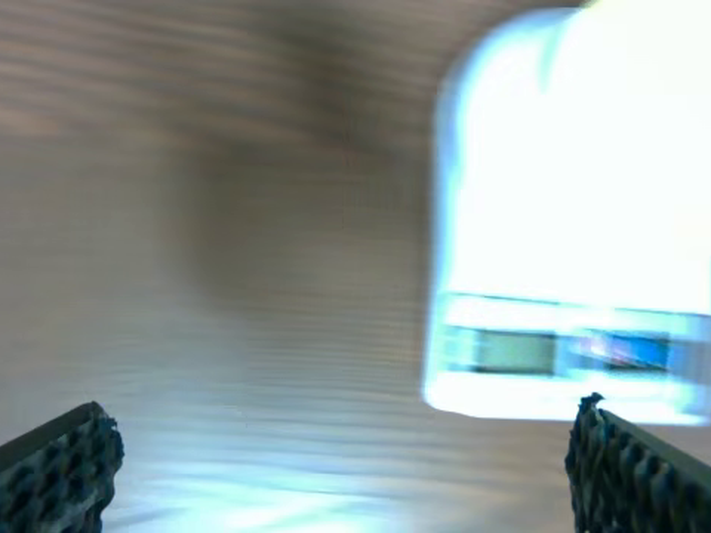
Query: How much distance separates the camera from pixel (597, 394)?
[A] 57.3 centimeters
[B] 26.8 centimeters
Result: B
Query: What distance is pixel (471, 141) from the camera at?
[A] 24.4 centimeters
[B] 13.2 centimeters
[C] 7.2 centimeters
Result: A
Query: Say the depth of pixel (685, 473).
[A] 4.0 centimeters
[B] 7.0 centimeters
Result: B
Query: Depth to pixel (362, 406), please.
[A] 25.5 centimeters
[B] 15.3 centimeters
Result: A
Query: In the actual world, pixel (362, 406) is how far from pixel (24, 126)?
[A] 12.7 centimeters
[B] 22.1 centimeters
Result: B
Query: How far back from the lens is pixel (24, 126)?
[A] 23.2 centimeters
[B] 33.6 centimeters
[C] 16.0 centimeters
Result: A
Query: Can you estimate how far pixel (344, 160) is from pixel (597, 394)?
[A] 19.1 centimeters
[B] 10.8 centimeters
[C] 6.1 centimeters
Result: A
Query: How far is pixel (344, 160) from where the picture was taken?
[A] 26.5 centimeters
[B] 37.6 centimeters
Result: A
